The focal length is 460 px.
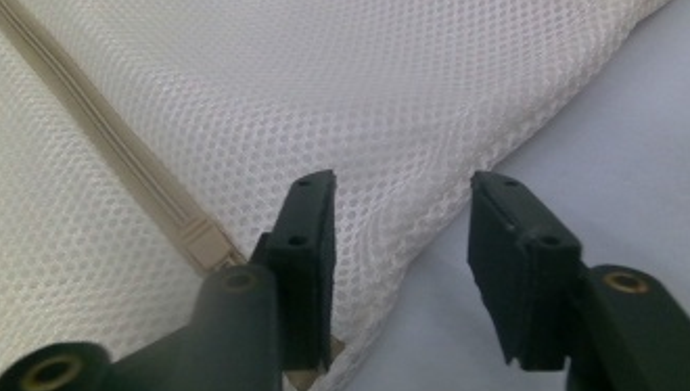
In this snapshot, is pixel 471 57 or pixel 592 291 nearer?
pixel 592 291

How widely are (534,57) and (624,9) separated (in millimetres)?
41

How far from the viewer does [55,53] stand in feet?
0.657

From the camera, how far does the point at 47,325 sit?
11.8cm

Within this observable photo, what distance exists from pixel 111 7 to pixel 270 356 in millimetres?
215

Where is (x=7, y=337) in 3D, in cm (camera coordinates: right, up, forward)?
(-8.5, -3.6, 11.8)

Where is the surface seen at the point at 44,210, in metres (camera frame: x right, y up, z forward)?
(-0.099, -0.005, 0.153)

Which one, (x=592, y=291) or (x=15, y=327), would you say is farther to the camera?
(x=15, y=327)

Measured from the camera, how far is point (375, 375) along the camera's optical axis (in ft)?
0.399

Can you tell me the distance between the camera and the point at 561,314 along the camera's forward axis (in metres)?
0.074

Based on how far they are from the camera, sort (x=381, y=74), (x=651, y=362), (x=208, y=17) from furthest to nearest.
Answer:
(x=208, y=17) > (x=381, y=74) > (x=651, y=362)

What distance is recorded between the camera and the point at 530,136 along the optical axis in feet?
0.493

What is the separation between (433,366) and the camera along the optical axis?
123mm

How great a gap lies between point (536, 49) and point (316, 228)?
0.124 meters

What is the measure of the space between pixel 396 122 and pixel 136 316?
93 mm

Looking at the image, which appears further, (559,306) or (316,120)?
(316,120)

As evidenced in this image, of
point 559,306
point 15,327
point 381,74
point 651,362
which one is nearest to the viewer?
point 651,362

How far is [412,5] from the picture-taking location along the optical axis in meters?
0.186

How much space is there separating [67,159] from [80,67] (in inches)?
1.91

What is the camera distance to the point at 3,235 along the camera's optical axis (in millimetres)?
149

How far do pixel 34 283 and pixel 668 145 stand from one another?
0.197 m

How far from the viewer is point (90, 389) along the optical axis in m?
0.059

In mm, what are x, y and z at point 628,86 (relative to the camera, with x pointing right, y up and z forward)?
(102, 39, 157)
